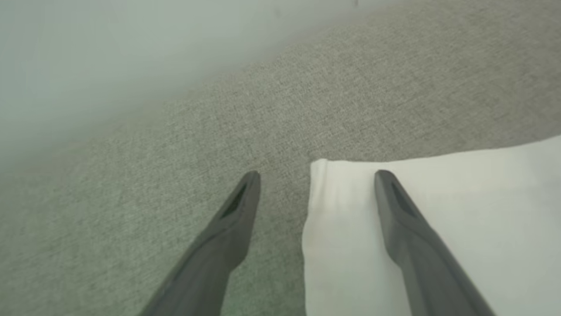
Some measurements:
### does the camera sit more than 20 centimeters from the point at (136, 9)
yes

